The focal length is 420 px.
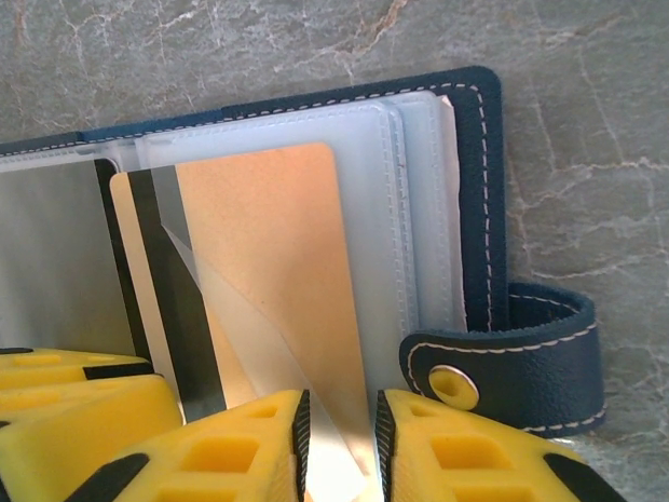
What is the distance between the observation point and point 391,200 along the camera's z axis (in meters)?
0.079

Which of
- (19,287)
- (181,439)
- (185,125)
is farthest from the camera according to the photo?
(19,287)

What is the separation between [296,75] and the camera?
0.091 m

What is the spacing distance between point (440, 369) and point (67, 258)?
0.344 ft

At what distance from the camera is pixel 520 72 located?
0.251 ft

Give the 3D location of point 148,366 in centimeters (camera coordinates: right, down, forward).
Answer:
(-4.8, 3.0, 10.9)

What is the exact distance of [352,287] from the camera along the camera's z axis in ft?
0.280

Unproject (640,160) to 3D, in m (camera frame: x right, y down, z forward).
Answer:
(0.054, -0.016, 0.073)

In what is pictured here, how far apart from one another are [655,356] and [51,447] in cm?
10.9

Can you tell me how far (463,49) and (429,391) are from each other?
0.065 m

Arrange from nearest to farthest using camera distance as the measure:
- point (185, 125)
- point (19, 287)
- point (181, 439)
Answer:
point (181, 439) → point (185, 125) → point (19, 287)

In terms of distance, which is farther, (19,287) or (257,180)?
(19,287)

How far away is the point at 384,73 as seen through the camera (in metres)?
0.085

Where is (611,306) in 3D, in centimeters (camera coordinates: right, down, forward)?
(5.3, 1.1, 7.9)

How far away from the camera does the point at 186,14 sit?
97 millimetres

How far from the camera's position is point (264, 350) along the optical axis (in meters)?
0.095

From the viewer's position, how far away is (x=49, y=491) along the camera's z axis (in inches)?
2.68

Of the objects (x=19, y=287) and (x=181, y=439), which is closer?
(x=181, y=439)

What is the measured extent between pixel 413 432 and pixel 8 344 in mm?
137

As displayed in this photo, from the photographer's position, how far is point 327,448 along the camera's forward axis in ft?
0.317

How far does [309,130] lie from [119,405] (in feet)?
0.214

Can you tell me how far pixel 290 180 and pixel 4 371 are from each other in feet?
0.267
